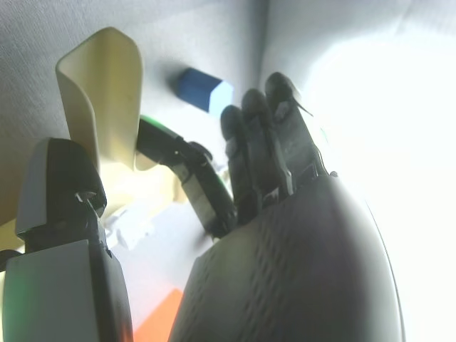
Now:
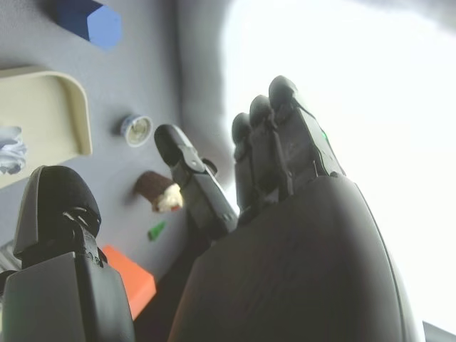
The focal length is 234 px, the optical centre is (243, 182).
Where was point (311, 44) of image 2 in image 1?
[406, 99]
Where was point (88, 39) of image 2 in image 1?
[207, 111]
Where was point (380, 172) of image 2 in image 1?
out of view
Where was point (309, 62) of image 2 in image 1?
[402, 114]
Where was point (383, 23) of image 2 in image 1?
out of view
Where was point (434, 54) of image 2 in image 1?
out of view
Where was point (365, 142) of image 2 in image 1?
out of view
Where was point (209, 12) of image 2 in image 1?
[293, 71]
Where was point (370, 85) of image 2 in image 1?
out of view
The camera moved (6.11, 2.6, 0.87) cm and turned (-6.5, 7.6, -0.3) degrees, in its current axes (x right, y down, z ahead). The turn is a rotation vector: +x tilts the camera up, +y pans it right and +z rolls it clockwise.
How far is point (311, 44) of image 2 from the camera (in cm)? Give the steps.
Same point in image 1: (406, 99)
Lens distortion: small
With the camera's turn undone = (406, 99) rotated by (6.5, -7.6, 0.3) degrees = (370, 77)
Shift in x = 370 − 311 = 59 px
Pixels from centre = 370 − 243 = 127 px
Depth = (focal length × move right − pixels from centre × move ahead) / shift = (234 × 6.11 − 127 × 0.87) / 59 = (1429.74 − 110.49) / 59 = 1319.25 / 59 = 22.4 cm
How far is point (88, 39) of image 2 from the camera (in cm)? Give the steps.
Same point in image 1: (207, 111)
Lens distortion: small
With the camera's turn undone = (207, 111) rotated by (6.5, -7.6, 0.3) degrees = (172, 78)
Shift in x = 172 − 88 = 84 px
Pixels from centre = 172 − 243 = -71 px
Depth = (focal length × move right − pixels from centre × move ahead) / shift = (234 × 6.11 − (-71) × 0.87) / 84 = (1429.74 − (-61.77)) / 84 = 1491.51 / 84 = 17.8 cm
